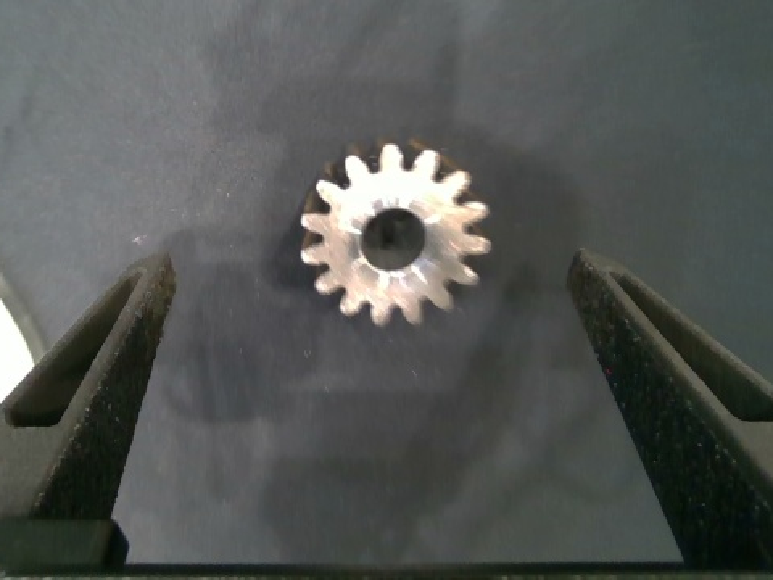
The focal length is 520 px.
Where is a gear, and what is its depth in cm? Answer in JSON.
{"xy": [396, 244], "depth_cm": 14.2}
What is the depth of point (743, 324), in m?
0.152
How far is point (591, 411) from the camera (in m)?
0.165
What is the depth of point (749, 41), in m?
0.125
